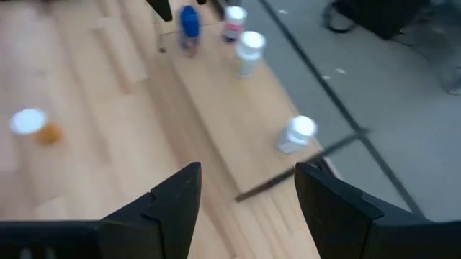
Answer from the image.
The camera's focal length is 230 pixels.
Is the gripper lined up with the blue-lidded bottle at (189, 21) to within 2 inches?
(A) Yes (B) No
B
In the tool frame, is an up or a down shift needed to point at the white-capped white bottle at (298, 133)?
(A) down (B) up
A
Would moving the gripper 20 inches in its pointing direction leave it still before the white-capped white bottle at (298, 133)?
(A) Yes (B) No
B
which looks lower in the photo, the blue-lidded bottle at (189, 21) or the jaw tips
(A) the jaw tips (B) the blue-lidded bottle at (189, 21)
A
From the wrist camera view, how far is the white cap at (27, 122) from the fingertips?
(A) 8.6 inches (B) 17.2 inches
B
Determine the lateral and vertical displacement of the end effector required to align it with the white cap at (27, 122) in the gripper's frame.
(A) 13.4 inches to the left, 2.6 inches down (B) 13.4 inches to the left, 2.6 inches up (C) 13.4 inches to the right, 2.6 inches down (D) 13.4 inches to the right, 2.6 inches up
A
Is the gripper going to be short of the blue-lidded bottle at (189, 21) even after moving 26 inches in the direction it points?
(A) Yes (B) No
B
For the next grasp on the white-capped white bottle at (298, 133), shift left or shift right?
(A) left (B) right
B
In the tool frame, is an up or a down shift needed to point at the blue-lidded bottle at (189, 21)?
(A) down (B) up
B
